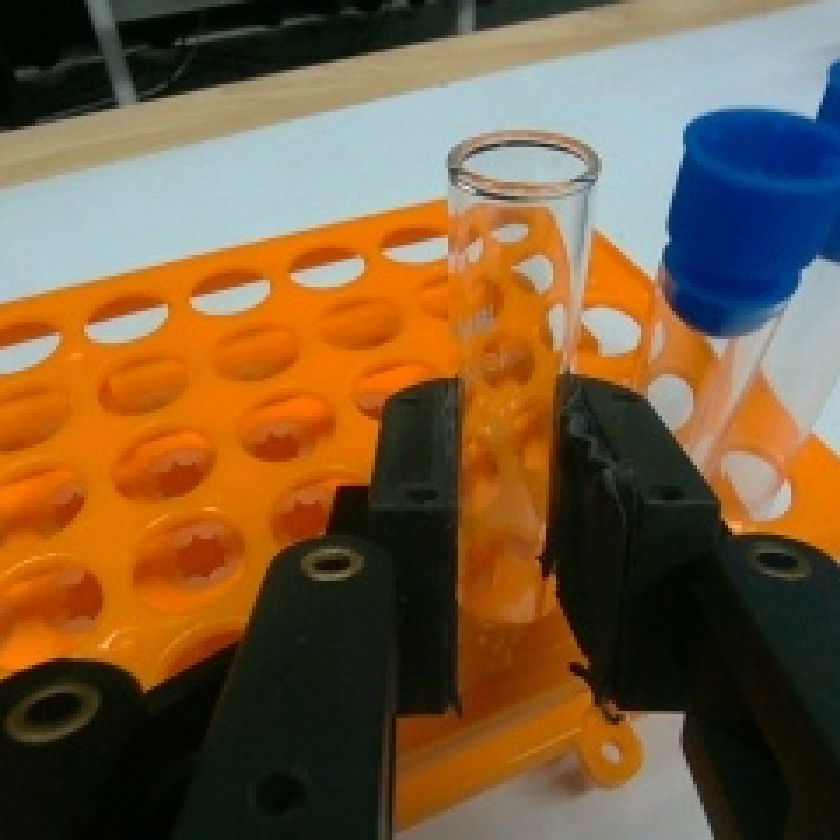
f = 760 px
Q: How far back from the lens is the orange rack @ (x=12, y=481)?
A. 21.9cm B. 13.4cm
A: B
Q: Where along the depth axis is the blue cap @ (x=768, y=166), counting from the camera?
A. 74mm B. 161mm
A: A
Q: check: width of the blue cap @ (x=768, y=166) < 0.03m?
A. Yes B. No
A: A
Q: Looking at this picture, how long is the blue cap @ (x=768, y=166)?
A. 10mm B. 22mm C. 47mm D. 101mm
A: B
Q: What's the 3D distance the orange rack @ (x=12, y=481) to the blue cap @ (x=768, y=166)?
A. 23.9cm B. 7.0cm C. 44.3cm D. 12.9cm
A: D
